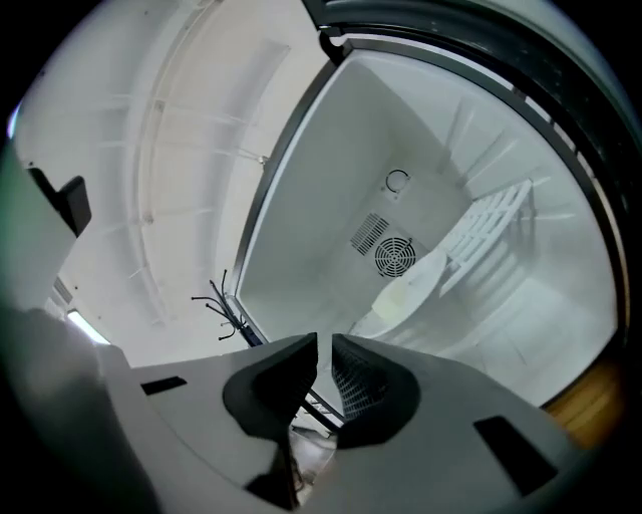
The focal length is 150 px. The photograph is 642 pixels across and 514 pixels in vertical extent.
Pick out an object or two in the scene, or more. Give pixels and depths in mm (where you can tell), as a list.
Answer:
- pale round plate (406, 292)
- round fan grille (395, 255): 291 mm

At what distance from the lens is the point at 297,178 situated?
0.187m

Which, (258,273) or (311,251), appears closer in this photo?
(258,273)

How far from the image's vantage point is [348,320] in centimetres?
34.7

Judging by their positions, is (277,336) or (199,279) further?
(199,279)

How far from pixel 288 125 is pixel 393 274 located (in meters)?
0.314

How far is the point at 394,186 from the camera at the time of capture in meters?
0.270

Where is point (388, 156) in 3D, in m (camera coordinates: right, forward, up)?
(0.128, 0.250, 0.197)

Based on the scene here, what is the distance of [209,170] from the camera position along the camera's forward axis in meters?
1.919

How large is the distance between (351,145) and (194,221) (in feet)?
10.519

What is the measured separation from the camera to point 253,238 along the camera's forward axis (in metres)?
0.218

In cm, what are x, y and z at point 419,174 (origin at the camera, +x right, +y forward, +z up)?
(18.6, 24.1, 15.9)

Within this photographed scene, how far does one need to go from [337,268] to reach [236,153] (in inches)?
111.40

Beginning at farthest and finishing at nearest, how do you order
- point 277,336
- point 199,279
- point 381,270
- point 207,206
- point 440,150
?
point 199,279 > point 207,206 > point 381,270 > point 277,336 > point 440,150

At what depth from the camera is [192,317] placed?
2920 millimetres

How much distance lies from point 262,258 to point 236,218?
326.4cm

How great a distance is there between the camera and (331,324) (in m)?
0.320

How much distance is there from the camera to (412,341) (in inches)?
10.78
